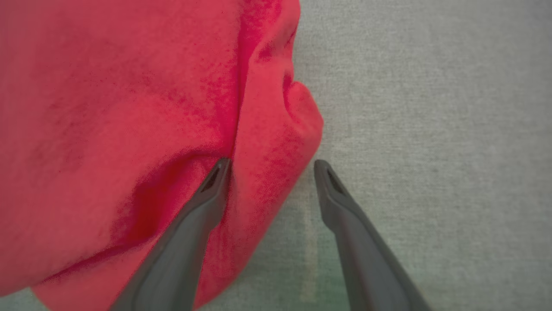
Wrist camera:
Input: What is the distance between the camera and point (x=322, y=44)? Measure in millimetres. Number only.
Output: 150
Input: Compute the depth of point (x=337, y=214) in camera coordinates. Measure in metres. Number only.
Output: 0.078
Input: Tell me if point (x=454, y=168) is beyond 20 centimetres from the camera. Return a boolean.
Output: False
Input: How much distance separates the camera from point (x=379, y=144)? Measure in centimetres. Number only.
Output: 12.0
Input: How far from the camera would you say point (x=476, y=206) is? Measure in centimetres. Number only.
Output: 10.5
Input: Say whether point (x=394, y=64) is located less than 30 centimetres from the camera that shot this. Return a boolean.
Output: True
